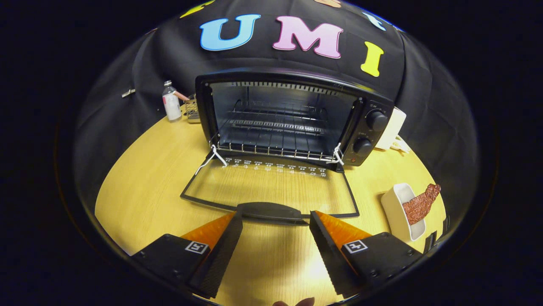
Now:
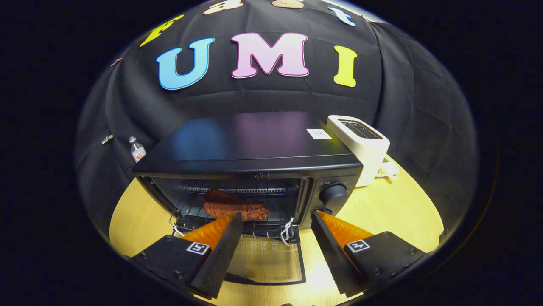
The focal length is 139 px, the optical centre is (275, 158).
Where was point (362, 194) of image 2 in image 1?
[382, 156]
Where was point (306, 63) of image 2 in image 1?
[339, 49]
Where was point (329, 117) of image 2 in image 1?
hidden
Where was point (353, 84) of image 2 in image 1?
[376, 74]
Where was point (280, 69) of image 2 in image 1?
[316, 49]
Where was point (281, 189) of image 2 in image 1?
[319, 130]
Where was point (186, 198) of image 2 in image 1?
[227, 128]
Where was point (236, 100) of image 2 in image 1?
[273, 67]
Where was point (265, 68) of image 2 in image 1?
[303, 45]
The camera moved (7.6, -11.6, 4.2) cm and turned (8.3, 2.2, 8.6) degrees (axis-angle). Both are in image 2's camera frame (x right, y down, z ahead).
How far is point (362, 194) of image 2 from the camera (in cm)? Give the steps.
Same point in image 1: (382, 156)
Lens distortion: too large to triangulate
Estimated depth: about 30.0 cm
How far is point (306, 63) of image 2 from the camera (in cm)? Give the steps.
Same point in image 1: (339, 49)
Lens distortion: too large to triangulate
Estimated depth: about 49.3 cm
